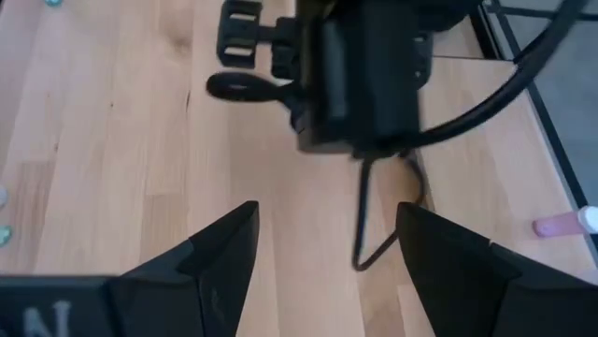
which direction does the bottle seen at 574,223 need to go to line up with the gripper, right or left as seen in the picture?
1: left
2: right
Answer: 1
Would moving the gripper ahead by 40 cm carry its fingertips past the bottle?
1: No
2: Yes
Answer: 2
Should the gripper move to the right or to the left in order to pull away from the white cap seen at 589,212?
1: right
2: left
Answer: 2
